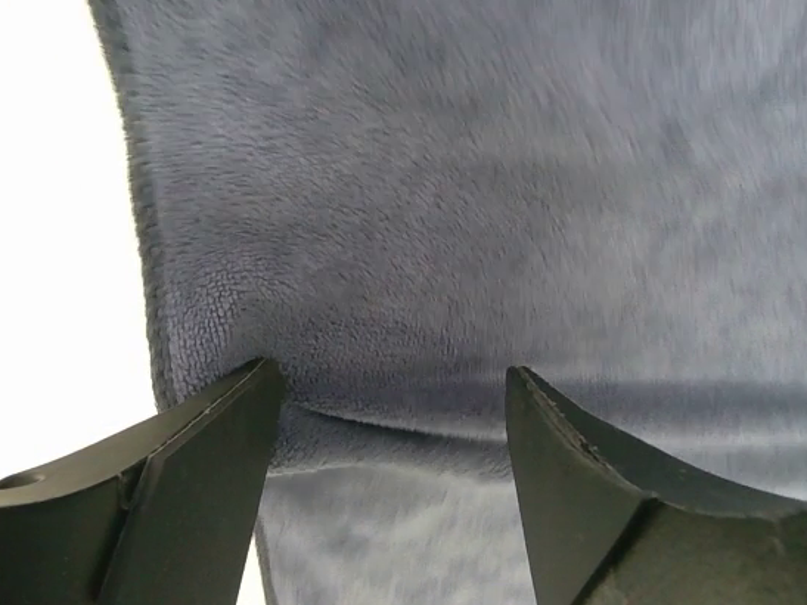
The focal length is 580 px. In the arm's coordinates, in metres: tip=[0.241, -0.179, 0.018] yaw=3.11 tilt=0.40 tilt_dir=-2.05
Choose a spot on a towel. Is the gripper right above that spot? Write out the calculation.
Towel: at (427, 170)
Spot straight below the gripper: (389, 375)
Error right in the picture ≈ 0.010 m
Error up in the picture ≈ 0.052 m
Picture right, in the arm's axes = (cos(yaw), sin(yaw)) = (cos(3.11), sin(3.11)) = (-1.000, 0.032)
Picture up, in the arm's axes = (-sin(yaw), cos(yaw)) = (-0.032, -1.000)
Move = error right · picture right + error up · picture up = 0.010 · (-1.000, 0.032) + 0.052 · (-0.032, -1.000) = (-0.012, -0.052) m
Goal = tip + move = (0.241, -0.179) + (-0.012, -0.052) = (0.229, -0.231) m
Length of the move = √((-0.012)² + (-0.052)²) = 0.053 m
Lined up (within 0.02 m)? 0.053 ≥ 0.02, so no
